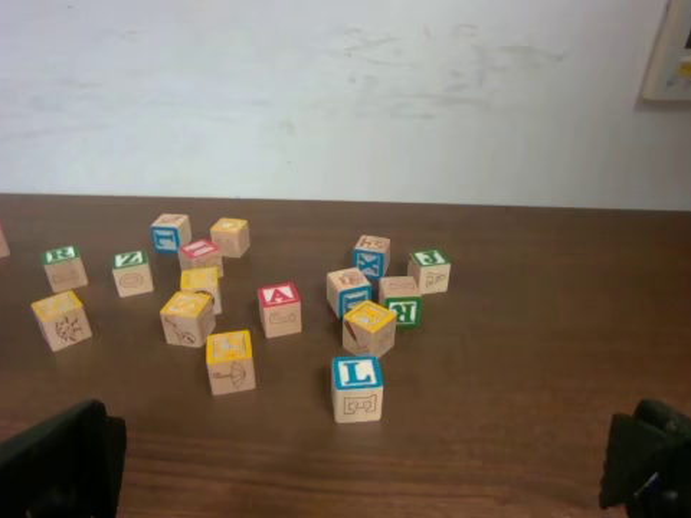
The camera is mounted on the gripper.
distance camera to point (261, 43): 0.533 m
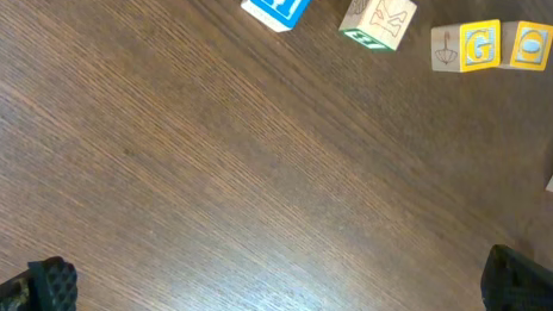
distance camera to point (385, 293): 0.321 m
